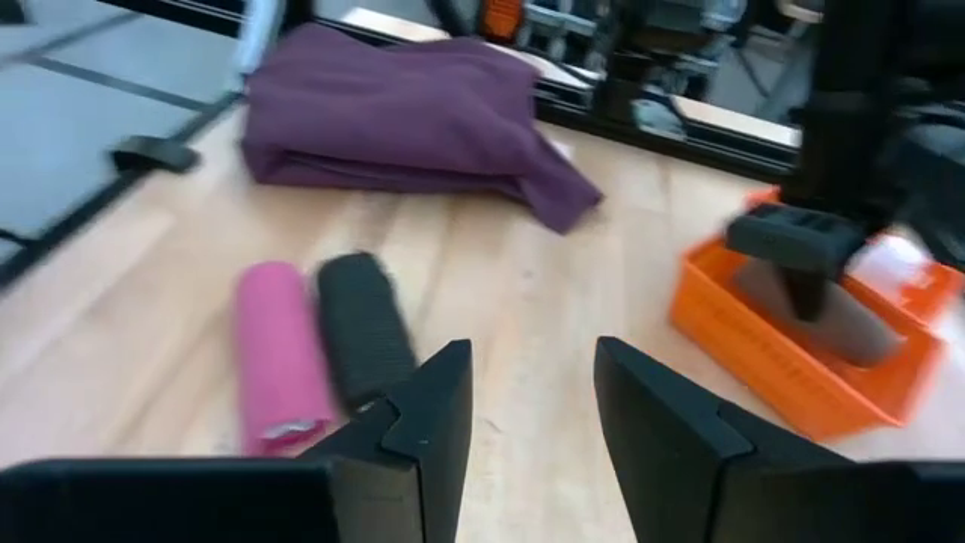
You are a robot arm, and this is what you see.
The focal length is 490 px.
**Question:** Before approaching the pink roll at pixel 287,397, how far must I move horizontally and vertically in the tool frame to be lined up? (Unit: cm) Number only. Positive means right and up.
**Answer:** -10.2, -7.7

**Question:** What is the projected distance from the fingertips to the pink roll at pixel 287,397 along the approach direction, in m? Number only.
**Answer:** 0.097

